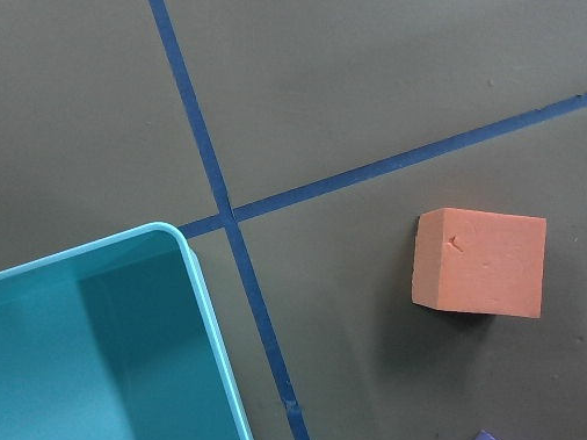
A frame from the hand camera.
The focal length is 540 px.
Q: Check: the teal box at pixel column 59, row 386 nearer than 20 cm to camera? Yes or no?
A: No
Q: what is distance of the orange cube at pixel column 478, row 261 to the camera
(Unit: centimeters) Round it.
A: The orange cube at pixel column 478, row 261 lies at roughly 32 cm from the camera.
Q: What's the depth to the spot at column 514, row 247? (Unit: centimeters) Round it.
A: Seen from the camera, the spot at column 514, row 247 lies at a depth of 32 cm.
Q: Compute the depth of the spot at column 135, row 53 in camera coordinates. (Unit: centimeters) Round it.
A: From the viewpoint of this photo, the spot at column 135, row 53 is 37 cm away.
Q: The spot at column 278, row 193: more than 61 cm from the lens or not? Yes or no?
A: No
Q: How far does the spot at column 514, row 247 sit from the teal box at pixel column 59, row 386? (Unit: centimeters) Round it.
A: The segment joining the teal box at pixel column 59, row 386 and the spot at column 514, row 247 has a length of 30 cm.
